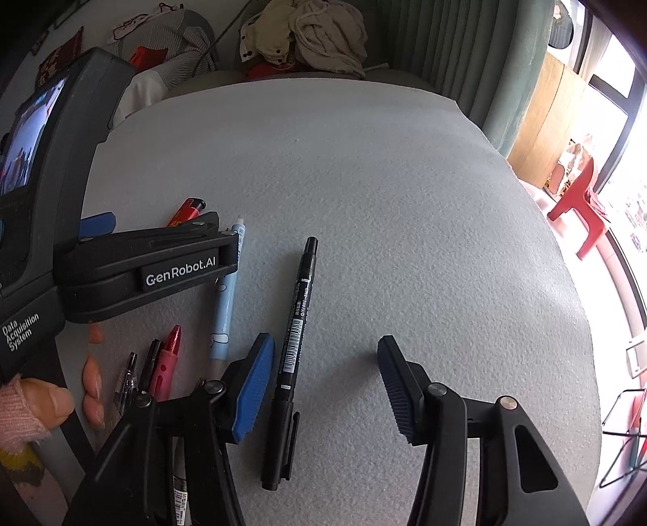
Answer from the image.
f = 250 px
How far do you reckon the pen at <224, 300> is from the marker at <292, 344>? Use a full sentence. The distance of the pen at <224, 300> from the marker at <292, 344> is about 4.6 centimeters.
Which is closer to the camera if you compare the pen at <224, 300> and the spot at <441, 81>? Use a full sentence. Between the pen at <224, 300> and the spot at <441, 81>, the one that comes first in depth is the pen at <224, 300>.
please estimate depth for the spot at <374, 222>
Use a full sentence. Relative to the camera, the spot at <374, 222> sits at a depth of 17.4 centimeters.
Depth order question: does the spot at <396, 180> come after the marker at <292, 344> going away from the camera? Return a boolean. true
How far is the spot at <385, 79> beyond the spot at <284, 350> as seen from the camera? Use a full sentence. The spot at <385, 79> is farther from the camera than the spot at <284, 350> by 53.0 centimeters.
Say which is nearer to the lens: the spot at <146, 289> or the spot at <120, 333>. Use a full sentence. The nearer to the camera, of the spot at <146, 289> and the spot at <120, 333>, is the spot at <146, 289>.
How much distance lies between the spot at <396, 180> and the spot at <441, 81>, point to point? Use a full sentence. Measured in 3D, the distance from the spot at <396, 180> to the spot at <441, 81> is 78.8 centimeters.
